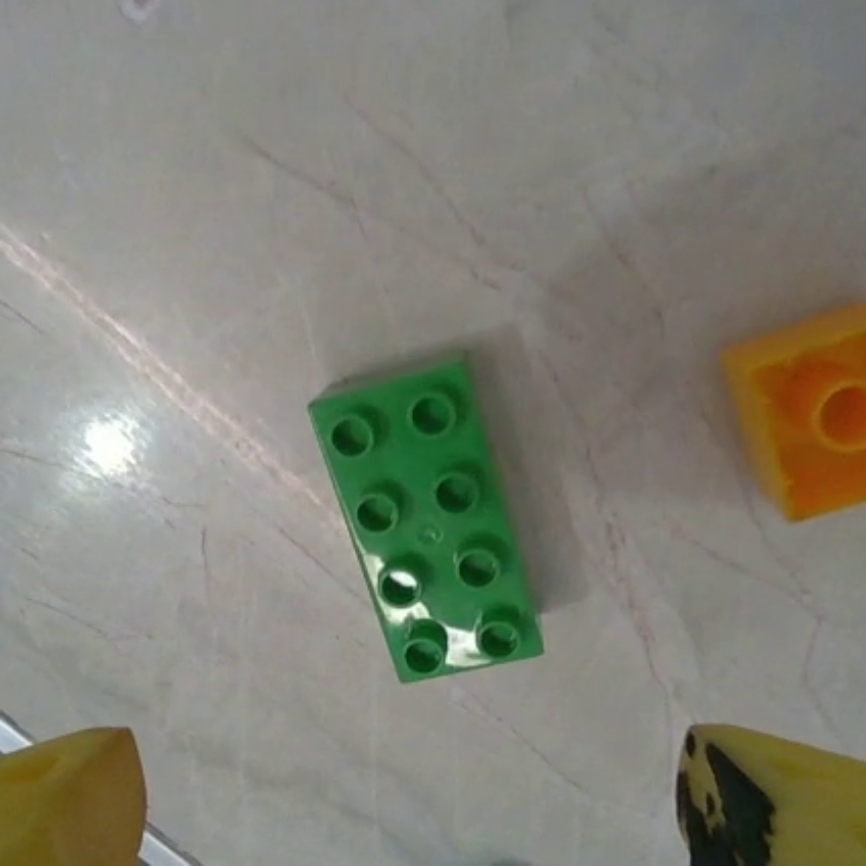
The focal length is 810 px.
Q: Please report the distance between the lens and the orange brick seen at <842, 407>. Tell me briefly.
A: About 14.6cm.
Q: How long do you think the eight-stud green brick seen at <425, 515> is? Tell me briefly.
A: That's around 6.3cm.
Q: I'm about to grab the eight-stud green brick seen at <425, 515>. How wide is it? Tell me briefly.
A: Maybe 3.1cm.
